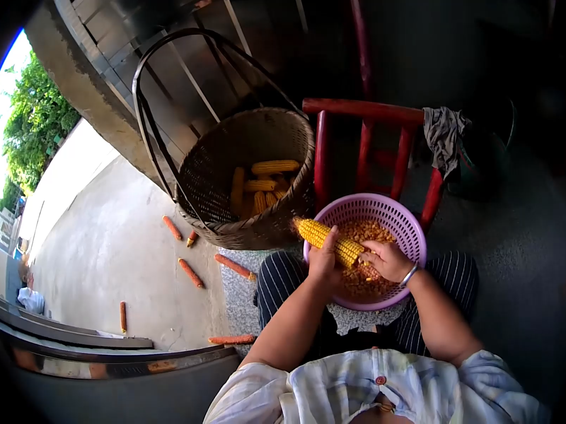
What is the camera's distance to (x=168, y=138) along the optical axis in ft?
2.499

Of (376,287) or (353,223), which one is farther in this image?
(353,223)

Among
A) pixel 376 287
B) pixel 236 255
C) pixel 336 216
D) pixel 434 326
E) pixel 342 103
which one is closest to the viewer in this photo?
pixel 434 326

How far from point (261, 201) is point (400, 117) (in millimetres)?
646

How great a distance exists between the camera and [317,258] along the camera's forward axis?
15.83 inches

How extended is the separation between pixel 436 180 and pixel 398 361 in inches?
15.39

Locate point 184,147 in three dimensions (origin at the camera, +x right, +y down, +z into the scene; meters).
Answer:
(-0.420, -0.266, 0.827)

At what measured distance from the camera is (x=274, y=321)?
342mm

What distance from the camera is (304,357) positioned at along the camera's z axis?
1.062 ft

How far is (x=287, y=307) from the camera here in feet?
1.153

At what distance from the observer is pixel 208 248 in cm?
102.5

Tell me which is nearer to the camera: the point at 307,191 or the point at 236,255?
the point at 307,191

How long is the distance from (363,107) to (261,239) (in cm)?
42.1

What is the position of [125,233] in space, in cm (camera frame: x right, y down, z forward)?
(-110.2, 15.6, 122.3)

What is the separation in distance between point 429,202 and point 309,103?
1.208ft

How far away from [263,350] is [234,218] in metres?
0.730

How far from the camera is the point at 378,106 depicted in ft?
1.282

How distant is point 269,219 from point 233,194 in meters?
0.456

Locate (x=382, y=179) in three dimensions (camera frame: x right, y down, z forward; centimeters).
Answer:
(24.7, -8.1, 50.1)

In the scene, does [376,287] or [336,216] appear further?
[336,216]

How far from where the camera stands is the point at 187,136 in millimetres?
806

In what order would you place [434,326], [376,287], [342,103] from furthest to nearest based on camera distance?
1. [376,287]
2. [342,103]
3. [434,326]

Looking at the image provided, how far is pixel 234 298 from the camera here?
87.1 centimetres
